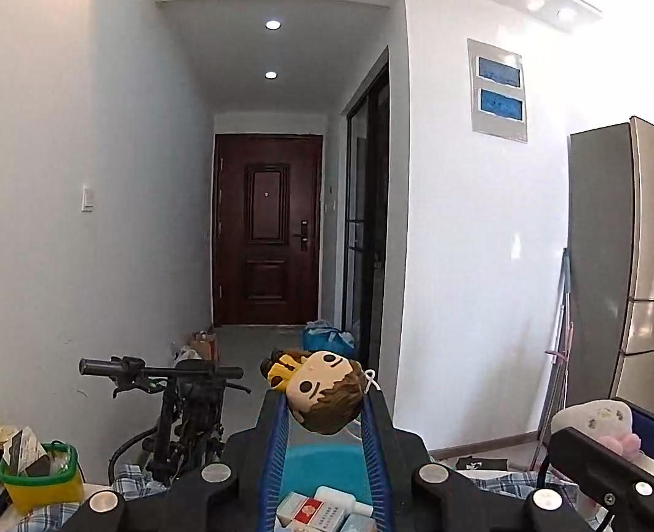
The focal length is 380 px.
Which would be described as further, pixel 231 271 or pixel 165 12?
pixel 231 271

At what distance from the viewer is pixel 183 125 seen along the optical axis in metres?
2.569

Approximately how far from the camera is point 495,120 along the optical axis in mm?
1608

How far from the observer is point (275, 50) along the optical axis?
2.455 meters

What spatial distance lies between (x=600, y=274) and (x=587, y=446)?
1.855 m

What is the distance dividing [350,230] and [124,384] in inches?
102.08

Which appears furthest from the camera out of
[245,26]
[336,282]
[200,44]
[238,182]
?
[238,182]

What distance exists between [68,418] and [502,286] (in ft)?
6.284

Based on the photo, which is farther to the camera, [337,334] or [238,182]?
[238,182]

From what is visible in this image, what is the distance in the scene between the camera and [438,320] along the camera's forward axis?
169.1 centimetres

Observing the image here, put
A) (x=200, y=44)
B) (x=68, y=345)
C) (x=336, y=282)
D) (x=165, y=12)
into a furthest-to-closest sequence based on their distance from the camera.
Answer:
1. (x=336, y=282)
2. (x=200, y=44)
3. (x=165, y=12)
4. (x=68, y=345)

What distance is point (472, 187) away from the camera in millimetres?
1637

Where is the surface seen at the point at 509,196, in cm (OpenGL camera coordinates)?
(88.1, 35.4, -166.6)

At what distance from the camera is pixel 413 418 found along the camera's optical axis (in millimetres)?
1738

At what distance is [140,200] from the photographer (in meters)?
1.781

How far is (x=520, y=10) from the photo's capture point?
155.8 centimetres

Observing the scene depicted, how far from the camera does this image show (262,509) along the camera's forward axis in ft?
0.223

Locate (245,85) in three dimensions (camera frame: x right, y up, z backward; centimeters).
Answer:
(-75.2, 171.2, -323.3)

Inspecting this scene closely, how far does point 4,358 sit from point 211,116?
363.0 cm

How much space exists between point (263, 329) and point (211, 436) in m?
2.855

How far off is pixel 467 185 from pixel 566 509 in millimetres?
1737

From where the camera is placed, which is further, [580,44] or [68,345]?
[580,44]

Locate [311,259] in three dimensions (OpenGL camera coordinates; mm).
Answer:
(-182, 74, -4334)
